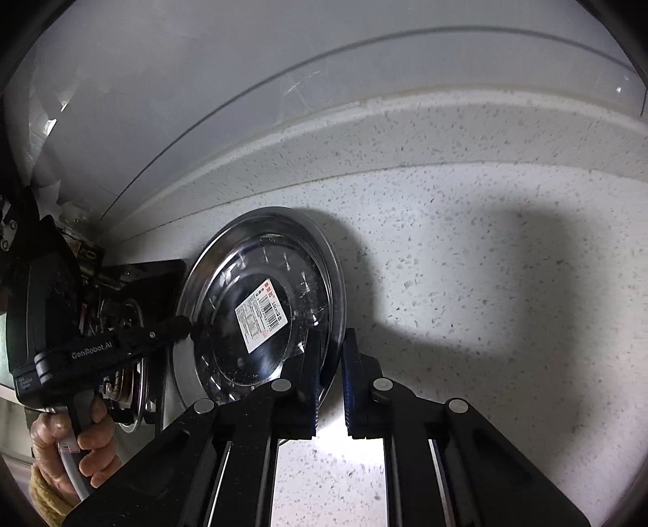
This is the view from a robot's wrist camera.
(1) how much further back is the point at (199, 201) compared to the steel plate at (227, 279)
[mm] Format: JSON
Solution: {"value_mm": 68}
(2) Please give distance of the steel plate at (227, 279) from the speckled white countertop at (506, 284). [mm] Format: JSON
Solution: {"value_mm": 188}
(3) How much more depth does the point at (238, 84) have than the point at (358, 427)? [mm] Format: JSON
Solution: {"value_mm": 50}
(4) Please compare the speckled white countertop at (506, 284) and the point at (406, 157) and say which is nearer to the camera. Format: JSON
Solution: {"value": "speckled white countertop at (506, 284)"}
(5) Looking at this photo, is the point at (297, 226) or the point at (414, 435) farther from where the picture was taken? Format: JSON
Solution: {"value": "point at (297, 226)"}
